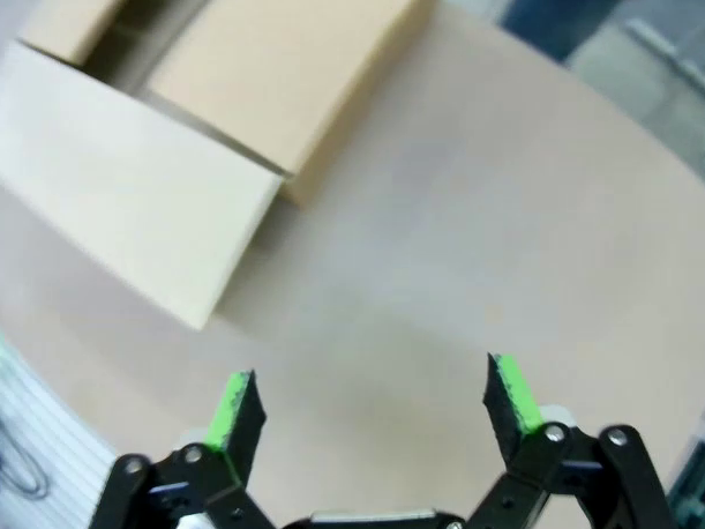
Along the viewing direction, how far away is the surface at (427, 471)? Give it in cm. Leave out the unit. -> 34.7
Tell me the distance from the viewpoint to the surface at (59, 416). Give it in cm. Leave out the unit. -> 50.2
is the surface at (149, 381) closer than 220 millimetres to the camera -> No
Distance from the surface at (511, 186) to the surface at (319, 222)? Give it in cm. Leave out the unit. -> 18.1
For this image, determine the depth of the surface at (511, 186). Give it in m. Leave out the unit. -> 0.367
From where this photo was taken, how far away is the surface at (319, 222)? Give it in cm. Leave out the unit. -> 37.2
